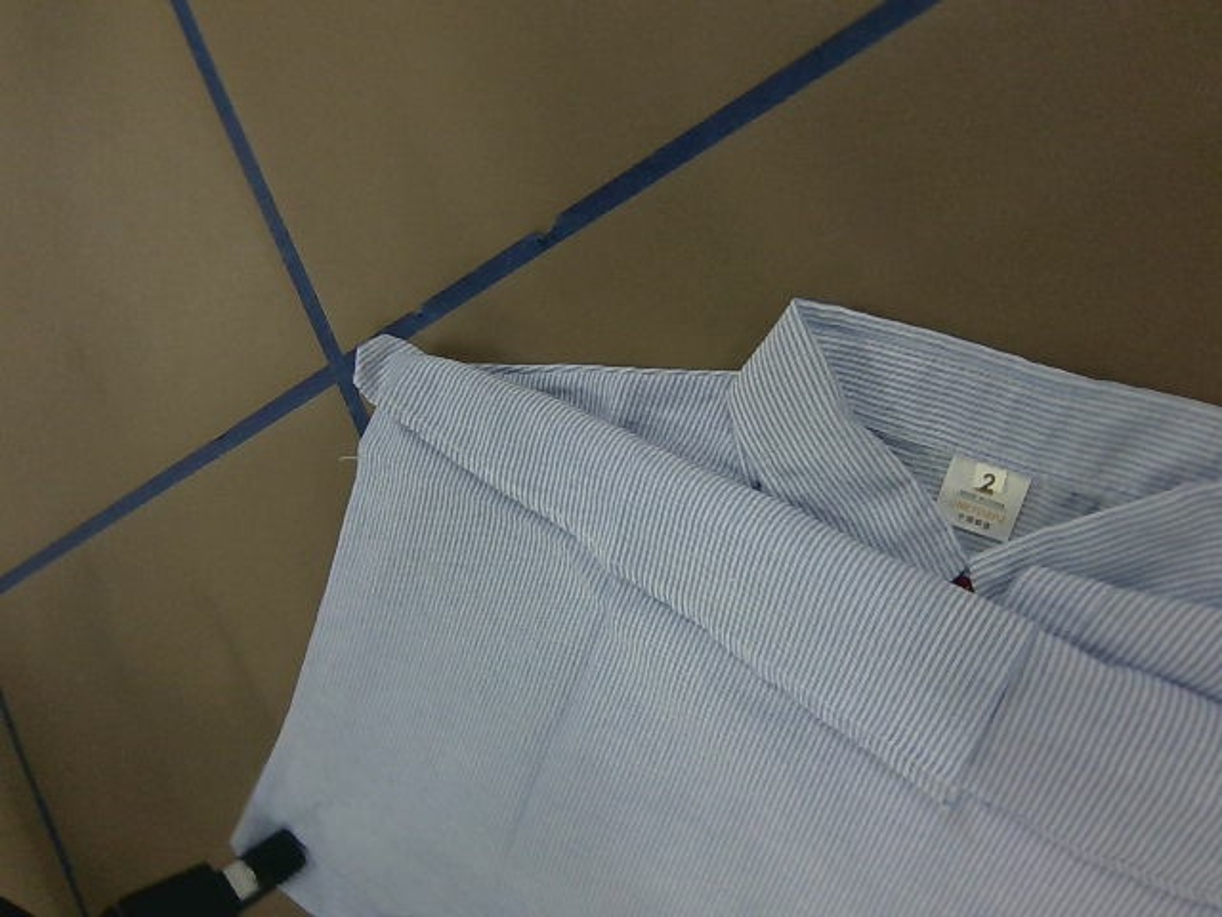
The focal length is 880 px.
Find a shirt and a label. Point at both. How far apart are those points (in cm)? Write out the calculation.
Shirt: at (652, 658), depth ≈ 33.2 cm
Label: at (982, 495), depth ≈ 29.3 cm
Gap in the image plane ≈ 12.5 cm
Depth gap = 33.2 - 29.3 = 3.9 cm
Distance = √(gap in the image plane² + depth gap²) = √(12.5² + 3.9²) = 13.1 cm
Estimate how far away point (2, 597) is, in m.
0.57
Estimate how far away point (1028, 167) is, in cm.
28.1
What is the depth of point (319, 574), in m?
0.44
